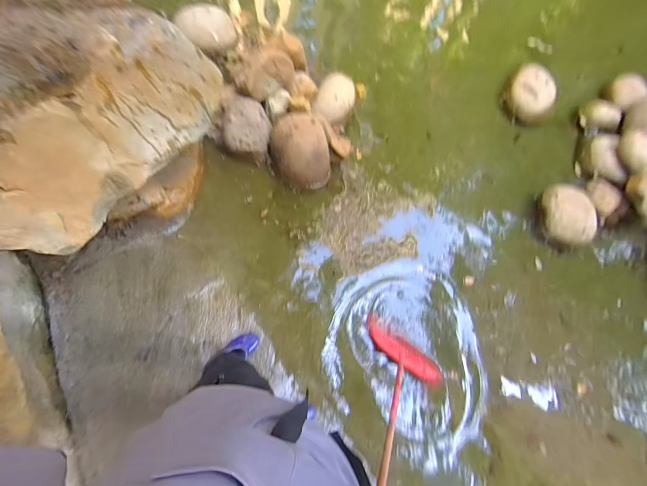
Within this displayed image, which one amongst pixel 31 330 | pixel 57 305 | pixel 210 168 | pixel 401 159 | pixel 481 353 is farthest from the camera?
pixel 401 159

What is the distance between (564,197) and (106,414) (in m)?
2.003

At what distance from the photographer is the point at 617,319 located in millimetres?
1387

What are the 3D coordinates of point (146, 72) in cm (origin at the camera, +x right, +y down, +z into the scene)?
(-55.5, -53.5, 98.3)

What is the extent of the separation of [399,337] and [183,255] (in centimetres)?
100.1

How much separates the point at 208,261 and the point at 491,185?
1542 mm

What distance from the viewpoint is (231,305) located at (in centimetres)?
132.5

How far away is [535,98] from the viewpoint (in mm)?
1679

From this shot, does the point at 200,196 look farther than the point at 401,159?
No

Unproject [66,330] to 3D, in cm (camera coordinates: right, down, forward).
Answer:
(-92.9, 31.6, 112.8)

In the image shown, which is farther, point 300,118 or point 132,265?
point 300,118

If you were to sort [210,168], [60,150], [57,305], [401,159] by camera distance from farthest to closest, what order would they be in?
[401,159], [210,168], [57,305], [60,150]

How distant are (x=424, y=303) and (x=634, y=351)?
1.063m

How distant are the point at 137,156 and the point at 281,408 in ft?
3.239

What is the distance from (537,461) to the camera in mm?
1295

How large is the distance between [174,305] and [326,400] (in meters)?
0.719

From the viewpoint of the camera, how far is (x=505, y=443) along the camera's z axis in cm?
140.1

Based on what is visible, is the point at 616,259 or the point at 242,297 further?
the point at 616,259

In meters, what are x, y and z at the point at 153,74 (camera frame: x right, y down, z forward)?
(-0.545, -0.540, 1.000)

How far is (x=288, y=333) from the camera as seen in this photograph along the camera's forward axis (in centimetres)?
132.7

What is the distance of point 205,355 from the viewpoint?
121.2 cm

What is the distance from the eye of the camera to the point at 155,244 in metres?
1.349

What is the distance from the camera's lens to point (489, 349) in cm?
136.5
